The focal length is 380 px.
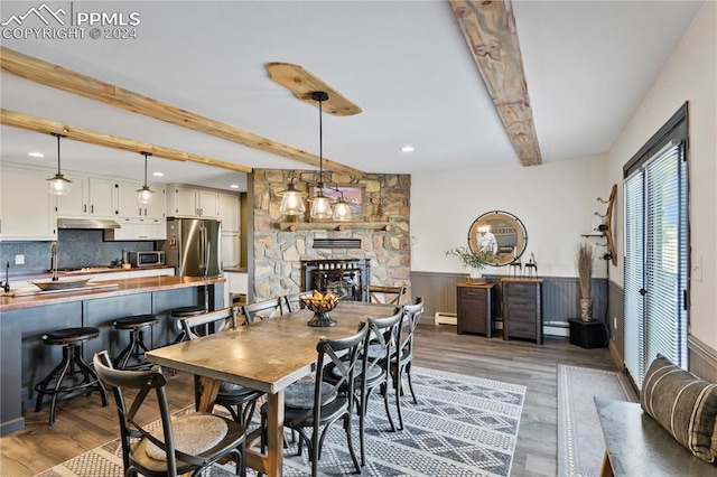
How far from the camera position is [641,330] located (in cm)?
304

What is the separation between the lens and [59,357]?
326cm

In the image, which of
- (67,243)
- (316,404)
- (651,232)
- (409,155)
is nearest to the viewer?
(316,404)

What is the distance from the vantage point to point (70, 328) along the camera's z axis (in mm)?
3207

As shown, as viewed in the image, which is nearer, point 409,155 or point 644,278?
point 644,278

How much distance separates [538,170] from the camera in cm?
527

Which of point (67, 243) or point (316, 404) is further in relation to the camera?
point (67, 243)

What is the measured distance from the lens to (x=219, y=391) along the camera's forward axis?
224 cm

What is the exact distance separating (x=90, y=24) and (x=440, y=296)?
17.0ft

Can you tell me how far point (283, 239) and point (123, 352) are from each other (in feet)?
7.96

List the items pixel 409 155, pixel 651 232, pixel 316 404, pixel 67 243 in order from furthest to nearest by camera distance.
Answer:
pixel 67 243, pixel 409 155, pixel 651 232, pixel 316 404

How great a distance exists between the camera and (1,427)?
2.60 m

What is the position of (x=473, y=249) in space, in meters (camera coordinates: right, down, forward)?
(1.71, 0.16, 5.61)

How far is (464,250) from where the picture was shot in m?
5.68

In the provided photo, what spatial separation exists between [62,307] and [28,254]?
2.89m

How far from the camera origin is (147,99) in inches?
106

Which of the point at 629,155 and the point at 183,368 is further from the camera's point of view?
the point at 629,155

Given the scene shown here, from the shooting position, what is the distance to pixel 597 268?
16.2ft

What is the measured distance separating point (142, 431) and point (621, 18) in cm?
285

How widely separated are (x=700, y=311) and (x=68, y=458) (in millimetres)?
3639

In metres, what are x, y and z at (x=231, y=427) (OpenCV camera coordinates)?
(-0.61, 0.90, 1.80)

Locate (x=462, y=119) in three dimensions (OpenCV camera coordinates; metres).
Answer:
(0.90, -1.03, 3.26)

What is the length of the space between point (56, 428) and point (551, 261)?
18.2 ft
